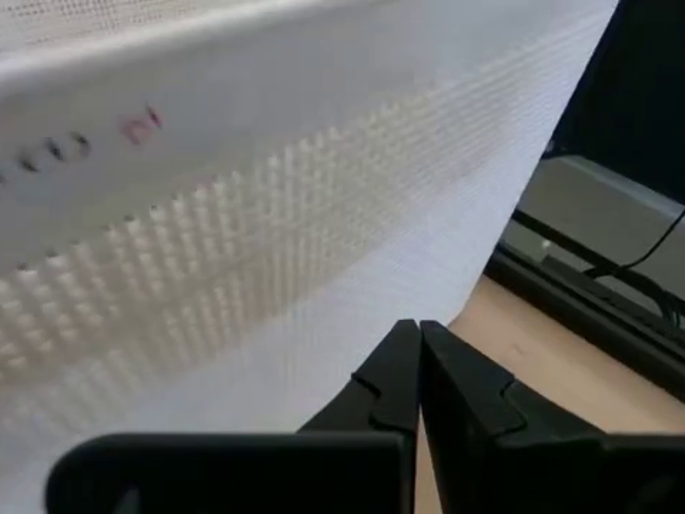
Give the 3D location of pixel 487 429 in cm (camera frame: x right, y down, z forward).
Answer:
(1.8, 2.2, 5.7)

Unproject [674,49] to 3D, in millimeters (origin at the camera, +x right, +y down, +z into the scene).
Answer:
(1024, -642, 1356)

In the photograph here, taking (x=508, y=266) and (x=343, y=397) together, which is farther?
(x=508, y=266)

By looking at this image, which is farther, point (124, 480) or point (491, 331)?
point (491, 331)

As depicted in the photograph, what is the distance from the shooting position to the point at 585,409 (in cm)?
26.1

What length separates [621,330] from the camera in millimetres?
291

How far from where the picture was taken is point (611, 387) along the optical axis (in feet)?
0.895

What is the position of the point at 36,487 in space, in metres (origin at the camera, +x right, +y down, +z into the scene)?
(-0.063, 0.047, 0.098)

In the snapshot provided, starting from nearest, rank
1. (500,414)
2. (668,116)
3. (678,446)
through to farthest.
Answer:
(678,446) < (500,414) < (668,116)

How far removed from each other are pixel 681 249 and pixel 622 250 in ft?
0.730

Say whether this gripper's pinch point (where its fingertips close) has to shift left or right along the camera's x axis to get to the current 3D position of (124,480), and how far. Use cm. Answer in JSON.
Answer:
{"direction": "left", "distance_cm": 3.4}

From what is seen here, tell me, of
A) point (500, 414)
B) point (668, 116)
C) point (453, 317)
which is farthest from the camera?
point (668, 116)

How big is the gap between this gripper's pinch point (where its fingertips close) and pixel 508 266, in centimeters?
23.9

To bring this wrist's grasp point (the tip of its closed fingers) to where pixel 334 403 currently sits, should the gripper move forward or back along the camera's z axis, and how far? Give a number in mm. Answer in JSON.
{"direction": "back", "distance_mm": 43}

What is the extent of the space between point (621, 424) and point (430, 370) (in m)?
0.237

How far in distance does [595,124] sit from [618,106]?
0.336ft

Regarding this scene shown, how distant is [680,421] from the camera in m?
0.260

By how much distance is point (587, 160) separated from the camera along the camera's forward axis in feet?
5.643

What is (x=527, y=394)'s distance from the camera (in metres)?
0.066

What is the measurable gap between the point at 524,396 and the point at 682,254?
1.786m

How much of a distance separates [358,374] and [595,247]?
1614 millimetres

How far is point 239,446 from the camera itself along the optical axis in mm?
35

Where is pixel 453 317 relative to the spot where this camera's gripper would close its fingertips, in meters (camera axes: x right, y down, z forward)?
(0.053, 0.019, 0.180)

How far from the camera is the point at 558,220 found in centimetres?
154.1

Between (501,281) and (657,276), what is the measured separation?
54.00 inches

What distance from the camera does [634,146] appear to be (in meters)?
1.571

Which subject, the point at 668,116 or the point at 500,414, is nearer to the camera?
the point at 500,414
